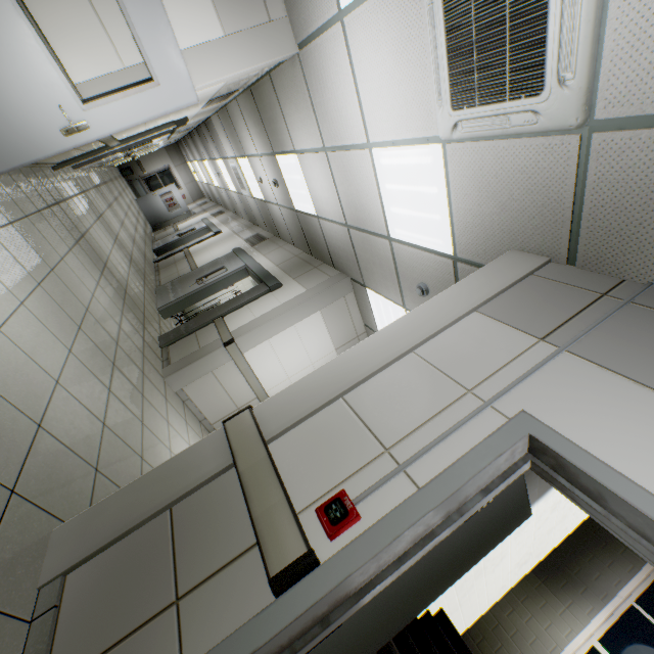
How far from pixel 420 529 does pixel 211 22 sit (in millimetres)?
4364

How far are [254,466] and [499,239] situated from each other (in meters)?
2.29

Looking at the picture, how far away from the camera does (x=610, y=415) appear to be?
1296 mm

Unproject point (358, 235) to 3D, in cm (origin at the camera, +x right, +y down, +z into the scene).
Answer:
(43, -125, 446)

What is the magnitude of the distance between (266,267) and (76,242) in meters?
3.41

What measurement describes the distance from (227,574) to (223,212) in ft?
47.2

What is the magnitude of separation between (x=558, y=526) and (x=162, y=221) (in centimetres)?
1852

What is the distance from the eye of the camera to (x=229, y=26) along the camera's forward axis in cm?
318

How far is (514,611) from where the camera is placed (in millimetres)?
5371

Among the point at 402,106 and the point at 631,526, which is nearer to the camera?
the point at 631,526

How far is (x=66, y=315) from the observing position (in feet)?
10.1

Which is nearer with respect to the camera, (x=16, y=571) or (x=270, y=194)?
(x=16, y=571)

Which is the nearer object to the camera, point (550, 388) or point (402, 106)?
point (550, 388)

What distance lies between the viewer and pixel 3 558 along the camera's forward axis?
1387 mm

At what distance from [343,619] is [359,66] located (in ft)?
12.1

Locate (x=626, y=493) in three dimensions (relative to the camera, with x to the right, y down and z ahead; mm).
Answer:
(975, 540, 1063)

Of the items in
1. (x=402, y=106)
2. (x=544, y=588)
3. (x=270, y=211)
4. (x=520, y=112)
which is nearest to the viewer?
(x=520, y=112)

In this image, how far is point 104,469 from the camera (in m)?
2.35

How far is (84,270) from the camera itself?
418 centimetres

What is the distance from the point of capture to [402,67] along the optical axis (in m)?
2.44

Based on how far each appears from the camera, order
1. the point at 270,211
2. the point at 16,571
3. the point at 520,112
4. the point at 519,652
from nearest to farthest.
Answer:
the point at 16,571
the point at 520,112
the point at 519,652
the point at 270,211

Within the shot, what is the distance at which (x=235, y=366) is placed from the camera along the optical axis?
17.3 feet

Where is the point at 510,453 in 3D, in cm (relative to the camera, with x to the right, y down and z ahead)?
(74, 51, 132)
